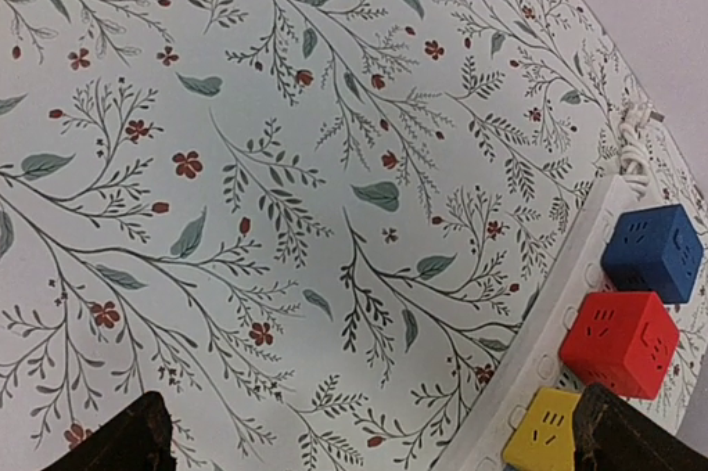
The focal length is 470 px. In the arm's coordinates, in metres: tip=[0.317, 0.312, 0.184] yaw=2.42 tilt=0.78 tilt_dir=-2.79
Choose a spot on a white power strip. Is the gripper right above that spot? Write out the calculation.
White power strip: at (552, 367)
Going straight down, the gripper lands at: (237, 341)
Offset right in the image ≈ 0.212 m
Offset up in the image ≈ -0.035 m
Image right, in the arm's axes = (cos(yaw), sin(yaw)) = (cos(2.42), sin(2.42)) = (-0.751, 0.661)
Image up, in the arm's axes = (-sin(yaw), cos(yaw)) = (-0.661, -0.751)
Move = offset right · image right + offset up · image up = 0.212 · (-0.751, 0.661) + (-0.035) · (-0.661, -0.751) = (-0.136, 0.166) m
Target = tip + move = (0.317, 0.312) + (-0.136, 0.166) = (0.181, 0.478) m
Distance to move = √((-0.136)² + 0.166²) = 0.215 m
Lined up (within 0.02 m)? 0.215 ≥ 0.02, so no
